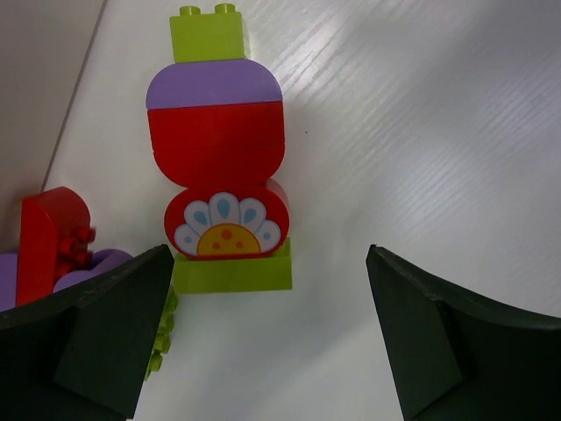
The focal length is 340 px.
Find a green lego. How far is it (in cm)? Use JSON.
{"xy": [209, 37], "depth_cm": 15.0}
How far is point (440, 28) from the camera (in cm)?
17.4
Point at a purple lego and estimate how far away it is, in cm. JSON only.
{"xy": [224, 82], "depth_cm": 15.4}
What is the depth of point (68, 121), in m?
0.189
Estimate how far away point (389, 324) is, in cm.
12.2
